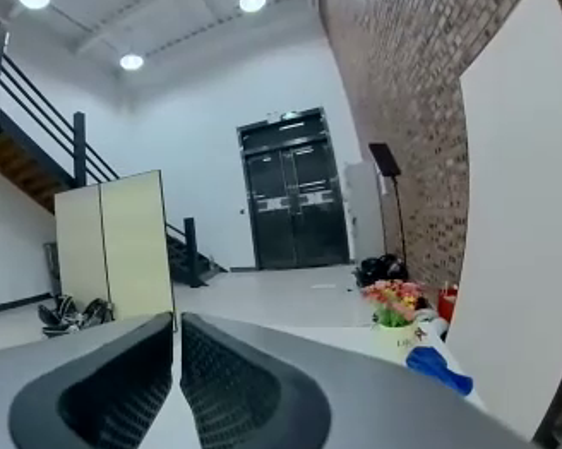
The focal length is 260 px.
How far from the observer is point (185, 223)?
14.828ft

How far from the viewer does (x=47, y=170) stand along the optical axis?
265.7 cm

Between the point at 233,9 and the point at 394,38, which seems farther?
the point at 233,9

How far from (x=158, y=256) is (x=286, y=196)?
11.975 ft

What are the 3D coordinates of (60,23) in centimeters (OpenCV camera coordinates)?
(-443.0, -452.1, 318.4)

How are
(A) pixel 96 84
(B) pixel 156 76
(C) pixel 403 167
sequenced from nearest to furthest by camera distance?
1. (C) pixel 403 167
2. (A) pixel 96 84
3. (B) pixel 156 76

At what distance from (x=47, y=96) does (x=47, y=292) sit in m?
4.01

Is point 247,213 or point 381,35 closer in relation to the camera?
point 381,35

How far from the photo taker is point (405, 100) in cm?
248.5

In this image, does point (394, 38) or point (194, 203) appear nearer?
point (394, 38)

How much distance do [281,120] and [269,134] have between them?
1.321ft

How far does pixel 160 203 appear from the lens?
2.54m

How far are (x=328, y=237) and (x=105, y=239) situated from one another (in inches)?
170.77

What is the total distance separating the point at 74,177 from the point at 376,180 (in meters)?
5.00

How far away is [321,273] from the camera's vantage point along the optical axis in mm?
5127

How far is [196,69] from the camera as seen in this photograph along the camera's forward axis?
5648 millimetres

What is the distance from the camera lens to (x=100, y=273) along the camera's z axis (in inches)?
102.94

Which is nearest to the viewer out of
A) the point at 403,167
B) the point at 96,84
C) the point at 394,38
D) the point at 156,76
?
the point at 394,38

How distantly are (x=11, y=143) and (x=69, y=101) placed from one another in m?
2.45

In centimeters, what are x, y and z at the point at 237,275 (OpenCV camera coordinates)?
(-90.0, 110.4, 559.9)

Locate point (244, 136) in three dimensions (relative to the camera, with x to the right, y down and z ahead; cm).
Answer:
(-76.9, -202.8, 576.5)

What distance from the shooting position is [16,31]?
234.6cm

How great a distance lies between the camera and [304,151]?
18.558ft
